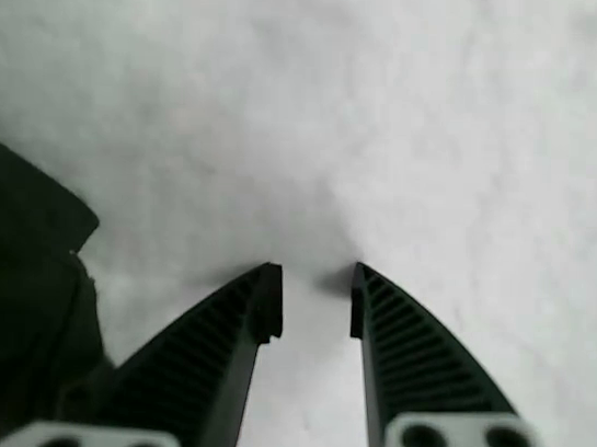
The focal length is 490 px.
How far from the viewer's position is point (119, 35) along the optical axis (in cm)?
11.7

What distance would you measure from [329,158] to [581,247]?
0.08m

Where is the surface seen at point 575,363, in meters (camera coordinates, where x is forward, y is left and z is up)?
(0.166, -0.092, -0.047)

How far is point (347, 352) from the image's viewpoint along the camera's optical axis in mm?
154

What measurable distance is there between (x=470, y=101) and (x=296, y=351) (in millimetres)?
88

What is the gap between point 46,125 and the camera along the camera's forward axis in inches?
4.83

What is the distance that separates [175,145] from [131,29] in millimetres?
29

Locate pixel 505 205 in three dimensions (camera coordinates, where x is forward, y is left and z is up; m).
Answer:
(0.143, -0.060, 0.005)

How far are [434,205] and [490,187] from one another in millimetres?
17

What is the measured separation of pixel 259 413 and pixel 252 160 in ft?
0.27

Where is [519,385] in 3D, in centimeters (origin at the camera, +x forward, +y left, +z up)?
(16.7, -7.4, -5.4)

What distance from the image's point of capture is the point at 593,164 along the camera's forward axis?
142 mm

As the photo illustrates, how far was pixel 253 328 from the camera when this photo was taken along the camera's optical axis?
0.381 feet

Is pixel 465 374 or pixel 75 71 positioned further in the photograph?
pixel 75 71

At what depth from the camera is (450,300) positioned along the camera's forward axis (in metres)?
0.15

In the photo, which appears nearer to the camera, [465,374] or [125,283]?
[465,374]

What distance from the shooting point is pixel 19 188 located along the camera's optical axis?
0.372 ft

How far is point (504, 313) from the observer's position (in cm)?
15.6

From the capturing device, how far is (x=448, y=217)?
0.14 metres

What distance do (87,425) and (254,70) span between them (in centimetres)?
8.6

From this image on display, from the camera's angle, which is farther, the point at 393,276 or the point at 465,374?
the point at 393,276
